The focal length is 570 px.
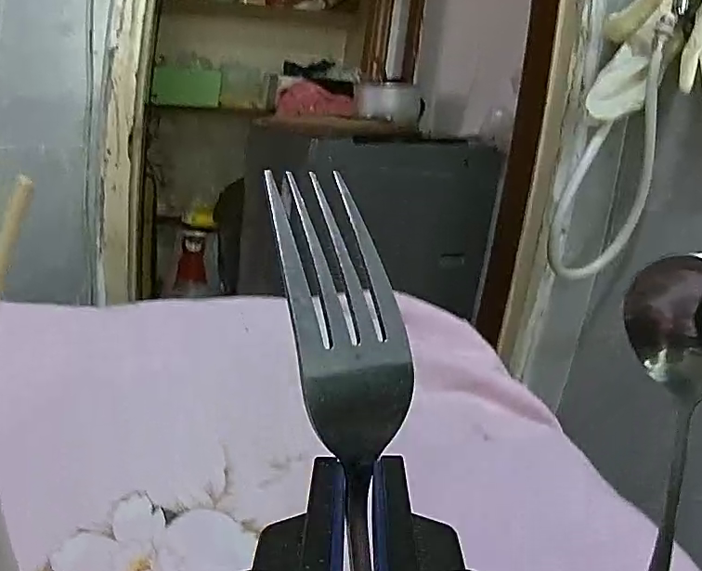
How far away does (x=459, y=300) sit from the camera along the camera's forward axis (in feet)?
4.671

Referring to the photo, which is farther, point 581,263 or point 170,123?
point 170,123

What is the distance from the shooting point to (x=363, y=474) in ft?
0.384

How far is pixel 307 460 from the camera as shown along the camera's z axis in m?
0.321

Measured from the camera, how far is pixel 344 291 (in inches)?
5.86

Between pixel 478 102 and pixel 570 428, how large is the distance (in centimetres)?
90.4

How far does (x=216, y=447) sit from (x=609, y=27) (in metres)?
0.873

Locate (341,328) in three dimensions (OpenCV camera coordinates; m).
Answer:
(-0.002, 0.009, 0.125)

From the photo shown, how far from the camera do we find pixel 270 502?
0.282 meters

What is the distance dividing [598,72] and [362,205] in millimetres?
575

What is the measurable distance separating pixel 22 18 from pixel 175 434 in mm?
622

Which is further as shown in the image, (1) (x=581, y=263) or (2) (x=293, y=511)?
(1) (x=581, y=263)

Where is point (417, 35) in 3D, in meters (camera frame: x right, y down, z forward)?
(0.230, -0.877, 1.855)

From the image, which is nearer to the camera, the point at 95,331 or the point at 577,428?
the point at 95,331

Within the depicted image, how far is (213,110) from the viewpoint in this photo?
1.879 metres

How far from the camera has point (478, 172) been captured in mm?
1330

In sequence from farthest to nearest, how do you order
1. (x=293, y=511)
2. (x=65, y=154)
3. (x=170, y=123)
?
(x=170, y=123), (x=65, y=154), (x=293, y=511)

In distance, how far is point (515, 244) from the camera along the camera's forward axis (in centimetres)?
103.9

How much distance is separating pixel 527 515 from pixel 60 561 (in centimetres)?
24.4

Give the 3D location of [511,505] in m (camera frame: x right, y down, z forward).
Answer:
(0.091, 0.123, 0.296)

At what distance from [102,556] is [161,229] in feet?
5.864

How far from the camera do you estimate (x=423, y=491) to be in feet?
1.002

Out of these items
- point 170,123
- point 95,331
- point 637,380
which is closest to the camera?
point 95,331
